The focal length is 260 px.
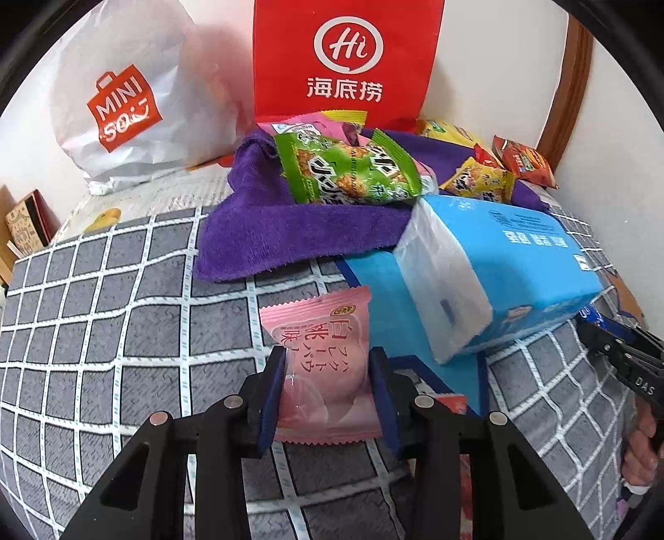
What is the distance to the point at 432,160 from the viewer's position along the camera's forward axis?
30.3 cm

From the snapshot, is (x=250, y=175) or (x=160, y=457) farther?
(x=250, y=175)

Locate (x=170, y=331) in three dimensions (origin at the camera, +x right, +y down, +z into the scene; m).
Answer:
(-0.090, 0.024, 0.125)

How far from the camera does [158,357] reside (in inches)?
4.50

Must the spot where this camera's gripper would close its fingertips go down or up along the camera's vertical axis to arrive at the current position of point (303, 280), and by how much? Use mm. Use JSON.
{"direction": "up", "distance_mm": 40}

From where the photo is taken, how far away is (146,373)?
0.107 m

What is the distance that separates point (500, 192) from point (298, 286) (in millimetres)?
227

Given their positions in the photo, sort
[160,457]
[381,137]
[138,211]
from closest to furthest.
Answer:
[160,457] < [381,137] < [138,211]

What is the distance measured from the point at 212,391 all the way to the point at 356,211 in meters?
0.127

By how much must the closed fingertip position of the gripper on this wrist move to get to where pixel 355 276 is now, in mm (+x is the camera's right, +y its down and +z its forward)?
(18, -43, 30)

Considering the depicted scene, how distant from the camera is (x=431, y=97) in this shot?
0.342 meters

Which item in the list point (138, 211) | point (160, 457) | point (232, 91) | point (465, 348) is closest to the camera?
point (160, 457)

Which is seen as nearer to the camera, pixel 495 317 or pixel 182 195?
pixel 495 317

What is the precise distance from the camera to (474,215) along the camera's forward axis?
0.120 metres

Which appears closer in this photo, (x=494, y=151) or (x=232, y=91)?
(x=232, y=91)

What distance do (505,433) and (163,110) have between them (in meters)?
0.354

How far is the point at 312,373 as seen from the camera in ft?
0.321

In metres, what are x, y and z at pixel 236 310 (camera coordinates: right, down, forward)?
(-0.052, 0.012, 0.139)

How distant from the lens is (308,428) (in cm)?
9.3

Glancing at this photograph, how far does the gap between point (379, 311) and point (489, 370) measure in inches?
3.13

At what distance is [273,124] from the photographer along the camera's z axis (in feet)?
0.556

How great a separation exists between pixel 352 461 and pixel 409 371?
0.185ft

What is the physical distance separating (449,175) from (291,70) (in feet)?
0.787

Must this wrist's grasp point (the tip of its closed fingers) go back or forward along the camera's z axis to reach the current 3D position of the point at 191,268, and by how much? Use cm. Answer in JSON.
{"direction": "forward", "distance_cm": 2.1}

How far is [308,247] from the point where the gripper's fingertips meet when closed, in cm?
6.0

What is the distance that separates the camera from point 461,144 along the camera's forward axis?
318mm

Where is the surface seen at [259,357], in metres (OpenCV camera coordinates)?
(-0.035, 0.035, 0.123)
